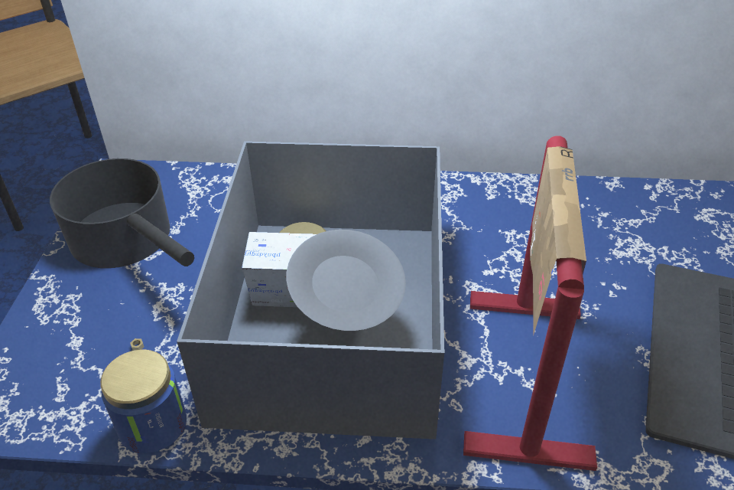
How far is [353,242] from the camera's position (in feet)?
3.27

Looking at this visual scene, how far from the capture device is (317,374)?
0.83m

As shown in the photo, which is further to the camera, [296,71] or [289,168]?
[296,71]

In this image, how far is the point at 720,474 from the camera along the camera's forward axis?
861 mm

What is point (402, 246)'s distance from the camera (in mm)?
1164

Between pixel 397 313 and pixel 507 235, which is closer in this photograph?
pixel 397 313

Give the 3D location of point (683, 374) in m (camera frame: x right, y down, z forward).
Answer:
(0.425, 0.173, 0.957)

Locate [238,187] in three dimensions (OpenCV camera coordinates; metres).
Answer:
(-0.190, -0.084, 1.057)

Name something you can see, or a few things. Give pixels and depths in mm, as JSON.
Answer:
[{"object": "plate", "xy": [345, 279], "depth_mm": 968}, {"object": "pot", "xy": [112, 200], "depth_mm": 1245}]

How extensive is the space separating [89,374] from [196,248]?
0.903 feet

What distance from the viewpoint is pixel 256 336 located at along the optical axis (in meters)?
1.03

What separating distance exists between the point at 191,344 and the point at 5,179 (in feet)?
6.70

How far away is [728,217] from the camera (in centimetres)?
121.6

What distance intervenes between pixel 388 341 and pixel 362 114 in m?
0.48

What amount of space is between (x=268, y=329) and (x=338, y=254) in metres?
0.16

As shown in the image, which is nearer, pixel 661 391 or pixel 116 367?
pixel 116 367

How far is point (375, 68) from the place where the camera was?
49.33 inches

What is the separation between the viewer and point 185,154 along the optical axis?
55.46 inches
